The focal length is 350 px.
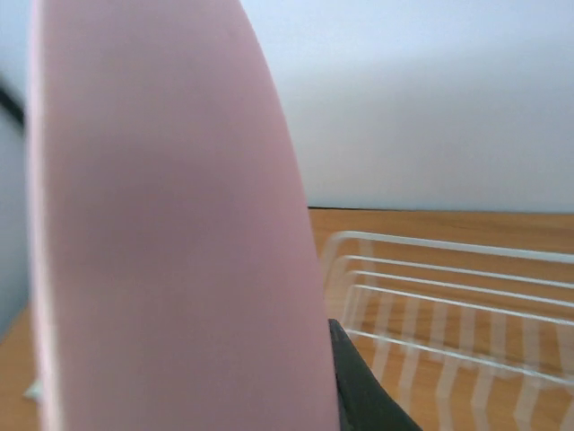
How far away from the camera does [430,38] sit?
14.01 inches

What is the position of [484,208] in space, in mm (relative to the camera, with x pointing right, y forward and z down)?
(291, 512, -7)

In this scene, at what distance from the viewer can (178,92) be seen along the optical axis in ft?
0.242

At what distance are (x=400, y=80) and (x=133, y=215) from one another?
1.314 ft

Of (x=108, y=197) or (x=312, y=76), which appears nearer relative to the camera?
(x=108, y=197)

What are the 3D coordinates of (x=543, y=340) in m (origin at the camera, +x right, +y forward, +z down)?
(0.280, 0.377, 0.138)

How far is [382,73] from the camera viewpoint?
399mm

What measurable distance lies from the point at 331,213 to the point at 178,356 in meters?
0.531

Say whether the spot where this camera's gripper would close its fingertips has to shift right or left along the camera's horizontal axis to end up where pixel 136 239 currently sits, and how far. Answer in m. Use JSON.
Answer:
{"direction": "left", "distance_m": 0.029}

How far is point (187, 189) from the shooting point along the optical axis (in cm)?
6.9

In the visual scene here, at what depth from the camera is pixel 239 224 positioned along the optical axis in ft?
0.243

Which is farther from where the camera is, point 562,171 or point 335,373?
point 562,171

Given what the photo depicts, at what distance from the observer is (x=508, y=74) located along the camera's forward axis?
36.1 cm

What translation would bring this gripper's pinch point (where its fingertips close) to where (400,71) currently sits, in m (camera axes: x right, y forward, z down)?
(0.126, 0.296, -0.192)

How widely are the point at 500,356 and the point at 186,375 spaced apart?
42.5 cm

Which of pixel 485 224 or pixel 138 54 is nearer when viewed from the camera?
pixel 138 54

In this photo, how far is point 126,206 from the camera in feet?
0.209

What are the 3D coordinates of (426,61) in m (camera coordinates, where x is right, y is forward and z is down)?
(0.150, 0.375, -0.164)

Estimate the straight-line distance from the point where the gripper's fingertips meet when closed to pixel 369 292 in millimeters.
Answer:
398

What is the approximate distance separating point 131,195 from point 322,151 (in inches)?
18.40

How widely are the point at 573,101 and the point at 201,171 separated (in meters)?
0.445

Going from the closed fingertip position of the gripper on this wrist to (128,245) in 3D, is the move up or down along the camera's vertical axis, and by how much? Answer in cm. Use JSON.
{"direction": "up", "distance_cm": 2.7}

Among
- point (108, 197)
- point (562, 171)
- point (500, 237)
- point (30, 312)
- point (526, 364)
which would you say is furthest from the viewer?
point (30, 312)

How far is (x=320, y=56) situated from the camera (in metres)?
0.404

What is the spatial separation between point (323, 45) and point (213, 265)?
38.4cm

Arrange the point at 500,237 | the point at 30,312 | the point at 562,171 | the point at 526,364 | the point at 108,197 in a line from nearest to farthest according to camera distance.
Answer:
the point at 108,197
the point at 526,364
the point at 562,171
the point at 500,237
the point at 30,312

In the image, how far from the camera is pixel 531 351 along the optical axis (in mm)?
374
